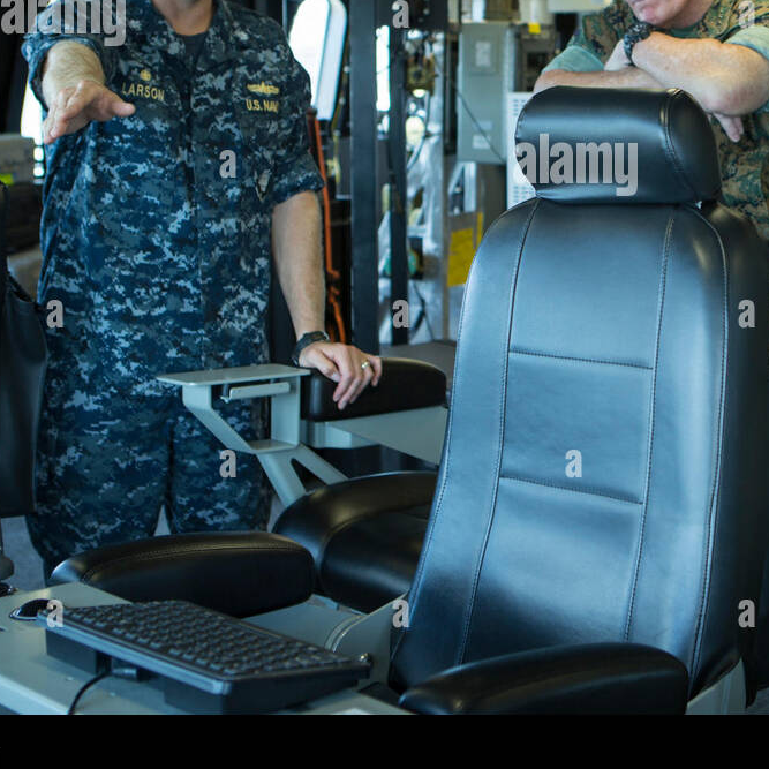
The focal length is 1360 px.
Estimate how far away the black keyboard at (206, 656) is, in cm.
126.0
